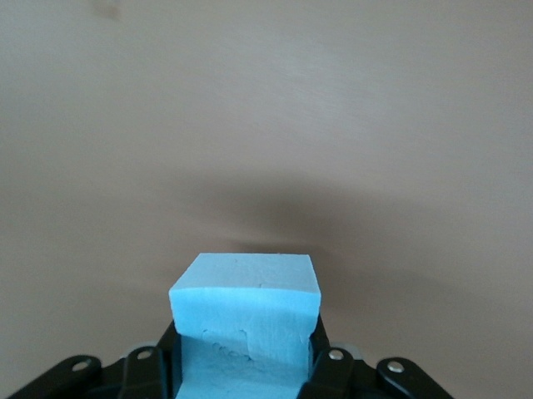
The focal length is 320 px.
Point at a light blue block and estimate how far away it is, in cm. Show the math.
Position in the image: (245, 307)
Opposite edges: (176, 326), (315, 326)
Apparent span = 315 − 176 = 139 px
Physical span ≈ 5.8 cm
Depth = focal length × physical span ÷ apparent span = 320 × 5.8 ÷ 139 = 13.4 cm
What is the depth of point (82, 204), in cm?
27.1
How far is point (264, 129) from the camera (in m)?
0.244
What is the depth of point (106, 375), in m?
0.109
